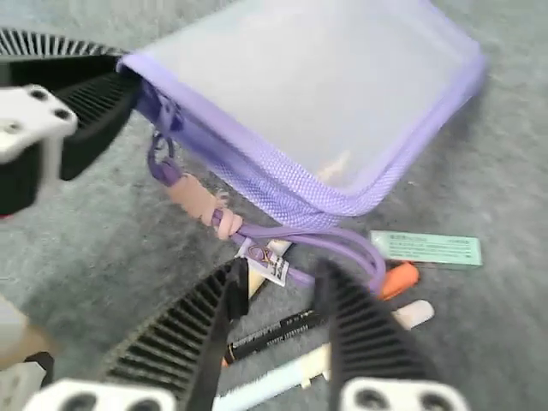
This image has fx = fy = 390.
**Question:** What's the range from the camera to the spot at (502,303)?
**Answer:** 21.7 centimetres

**Question:** What's the range from the camera to the spot at (473,300)?
**Answer:** 21.8 centimetres

**Question:** What's the range from the camera to the spot at (509,283)?
**Answer:** 22.0 centimetres

**Question:** What's the range from the camera to the spot at (67,373)?
**Answer:** 21.4 centimetres

**Question:** What's the range from the camera to the spot at (207,239)?
**Answer:** 23.7 centimetres

